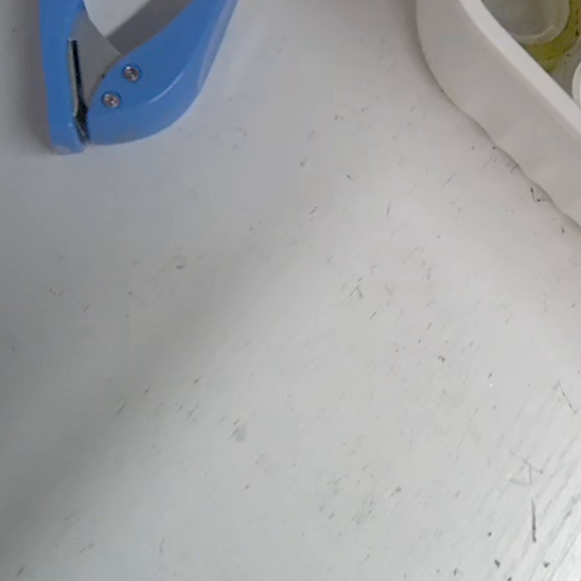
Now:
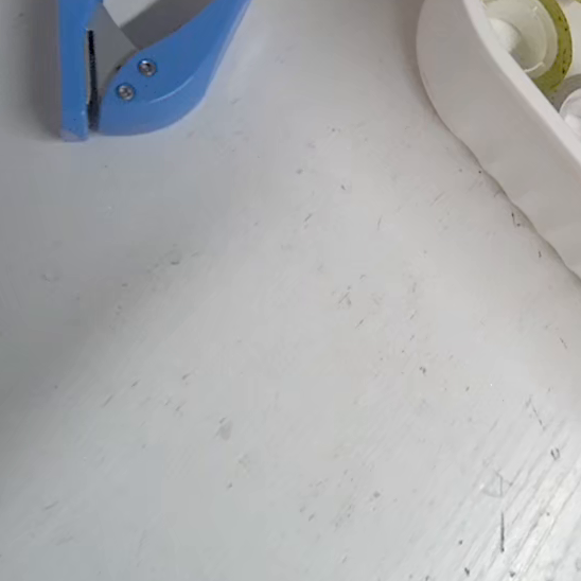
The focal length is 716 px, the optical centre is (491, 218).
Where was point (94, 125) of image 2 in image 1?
[85, 136]
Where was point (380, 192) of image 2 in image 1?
[387, 178]
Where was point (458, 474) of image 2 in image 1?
[484, 464]
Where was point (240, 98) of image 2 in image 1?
[237, 93]
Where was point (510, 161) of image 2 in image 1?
[519, 136]
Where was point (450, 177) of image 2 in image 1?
[462, 156]
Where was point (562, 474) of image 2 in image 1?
out of view
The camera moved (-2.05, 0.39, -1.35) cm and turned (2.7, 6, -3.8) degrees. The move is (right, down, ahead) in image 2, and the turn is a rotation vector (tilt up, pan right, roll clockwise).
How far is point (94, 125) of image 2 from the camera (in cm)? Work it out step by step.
In image 1: (85, 136)
Lens distortion: small, but non-square pixels can throw off triangulation
Depth ≈ 20.2 cm
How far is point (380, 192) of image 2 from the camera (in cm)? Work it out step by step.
In image 1: (387, 178)
Lens distortion: small
Corrected for the turn = (387, 178) rotated by (-2.7, -6, 3.8) degrees = (311, 202)
Disparity in x = 311 - 380 = -69 px
Pixels from centre = 311 - 491 = -180 px
Depth = (focal length · move right - pixels from centre · move ahead) / disparity = (716 · (-2.05) - (-180) · (-1.35)) / (-69) = (-1467.8 - 243) / (-69) = -1710.8 / (-69) = 24.8 cm
